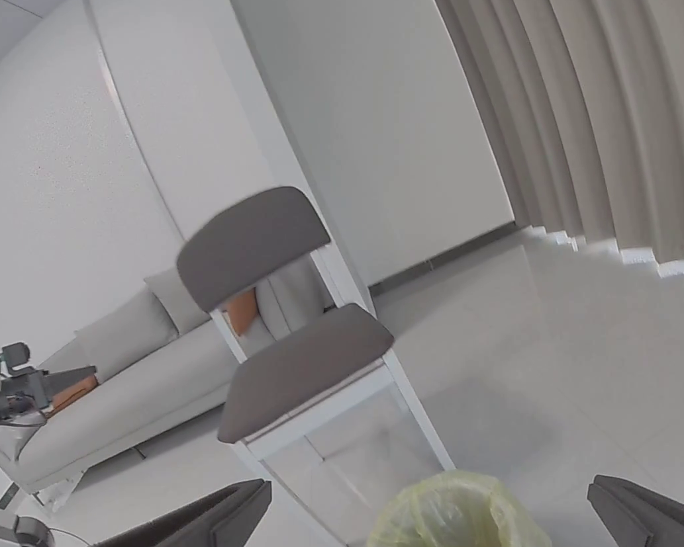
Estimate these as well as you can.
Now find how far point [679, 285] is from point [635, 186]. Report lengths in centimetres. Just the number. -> 44.7
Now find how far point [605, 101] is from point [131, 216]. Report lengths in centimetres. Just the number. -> 265.0
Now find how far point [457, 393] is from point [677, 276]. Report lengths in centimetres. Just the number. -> 97.4
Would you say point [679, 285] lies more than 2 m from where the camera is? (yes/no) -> no
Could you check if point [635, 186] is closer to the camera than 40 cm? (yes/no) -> no
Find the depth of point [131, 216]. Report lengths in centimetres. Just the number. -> 217.6
